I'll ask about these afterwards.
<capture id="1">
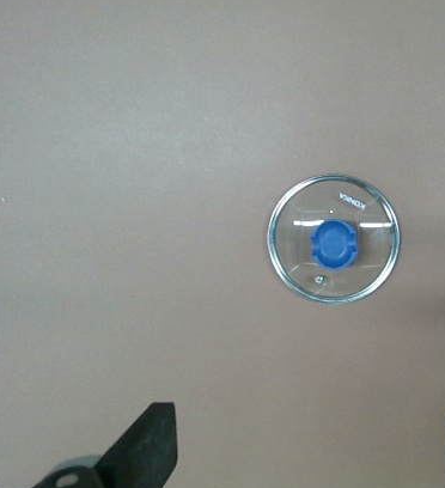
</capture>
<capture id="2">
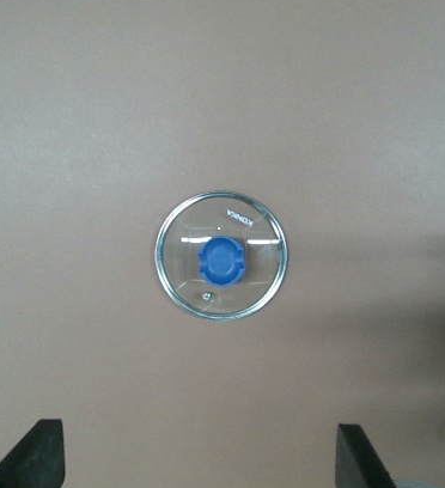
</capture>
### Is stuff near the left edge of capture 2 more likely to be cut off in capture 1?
no

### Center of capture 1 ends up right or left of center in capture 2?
left

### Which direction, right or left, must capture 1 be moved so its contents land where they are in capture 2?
left

